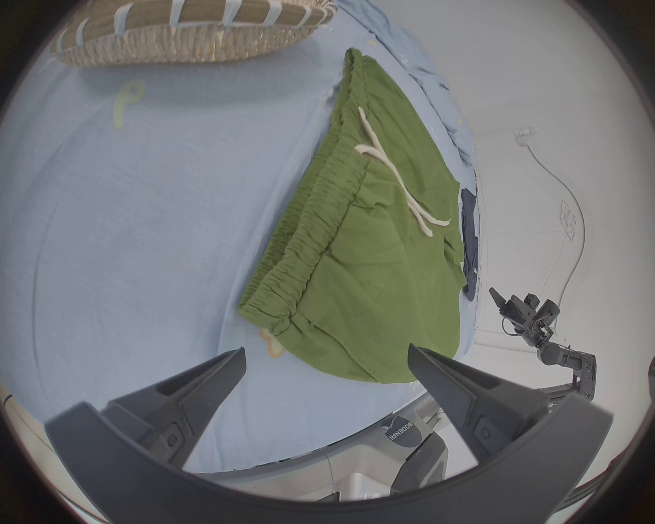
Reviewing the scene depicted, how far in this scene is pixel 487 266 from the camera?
2.542 feet

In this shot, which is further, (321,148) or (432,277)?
(432,277)

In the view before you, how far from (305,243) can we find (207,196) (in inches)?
2.79

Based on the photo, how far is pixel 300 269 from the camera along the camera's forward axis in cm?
11.5

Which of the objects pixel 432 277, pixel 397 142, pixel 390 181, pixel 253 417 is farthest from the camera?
pixel 432 277

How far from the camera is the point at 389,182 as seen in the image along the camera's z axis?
15.1 centimetres

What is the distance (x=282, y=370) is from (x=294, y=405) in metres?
0.040

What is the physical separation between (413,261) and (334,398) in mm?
194

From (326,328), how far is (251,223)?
3.68 inches

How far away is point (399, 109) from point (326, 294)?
0.305 metres

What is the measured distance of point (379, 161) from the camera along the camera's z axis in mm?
155

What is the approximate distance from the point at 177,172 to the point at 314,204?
9.3 cm

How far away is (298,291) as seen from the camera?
11.6 cm

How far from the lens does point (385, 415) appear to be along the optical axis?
0.217m

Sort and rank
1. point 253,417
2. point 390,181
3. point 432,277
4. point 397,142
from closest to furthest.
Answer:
point 253,417
point 390,181
point 397,142
point 432,277

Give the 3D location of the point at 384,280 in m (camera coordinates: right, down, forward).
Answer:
(0.047, 0.015, 0.143)

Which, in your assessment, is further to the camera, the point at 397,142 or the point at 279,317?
the point at 397,142

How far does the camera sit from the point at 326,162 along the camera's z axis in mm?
127

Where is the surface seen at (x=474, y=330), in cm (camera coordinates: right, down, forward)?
(77.7, 35.8, 73.1)

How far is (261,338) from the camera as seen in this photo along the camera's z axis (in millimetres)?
115

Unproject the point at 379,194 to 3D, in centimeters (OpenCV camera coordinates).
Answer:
(4.5, -5.9, 14.5)

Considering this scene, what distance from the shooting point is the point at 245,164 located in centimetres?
10.8

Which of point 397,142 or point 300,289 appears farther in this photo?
point 397,142
